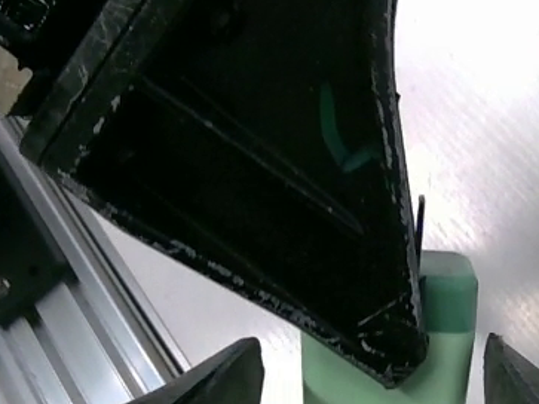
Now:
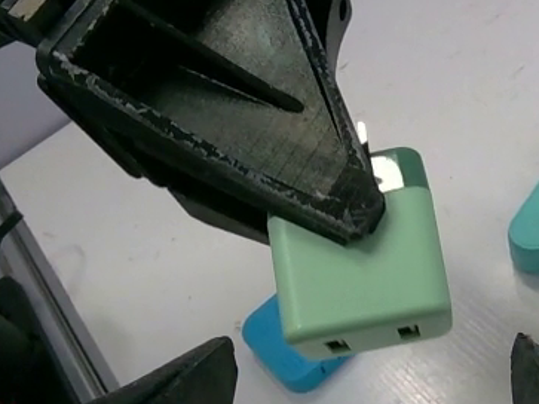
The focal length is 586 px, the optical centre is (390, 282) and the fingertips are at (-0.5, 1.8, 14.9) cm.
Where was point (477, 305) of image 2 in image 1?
[508, 143]
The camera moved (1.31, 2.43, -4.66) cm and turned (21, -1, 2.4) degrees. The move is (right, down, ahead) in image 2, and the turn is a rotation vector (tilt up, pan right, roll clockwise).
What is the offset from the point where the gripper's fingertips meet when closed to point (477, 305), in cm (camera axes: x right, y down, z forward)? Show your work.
Match in image 1: (508, 143)
Lens distortion: small
With the camera's turn undone = (508, 143) rotated by (-21, 1, -2.4) degrees = (515, 356)
Disparity in y = 356 - 305 = 51 px
Pixels from centre = 356 - 282 = 74 px
Depth = (focal length × move down - pixels from centre × move ahead) / disparity = (586 × 2.43 - 74 × (-4.66)) / 51 = (1423.98 - (-344.84)) / 51 = 1768.82 / 51 = 34.7 cm
Right of the camera = (x - centre x) × depth / focal length = (477 - 390) × 34.7 / 586 = 5.2 cm
Down from the camera = (y - centre y) × depth / focal length = (305 - 282) × 34.7 / 586 = 1.4 cm
Offset = (right, down, depth) - fingertips = (5.2, 1.4, 34.7) - (-0.5, 1.8, 14.9) = (5.7, -0.4, 19.8) cm
Would closing now pinch that exact spot? no
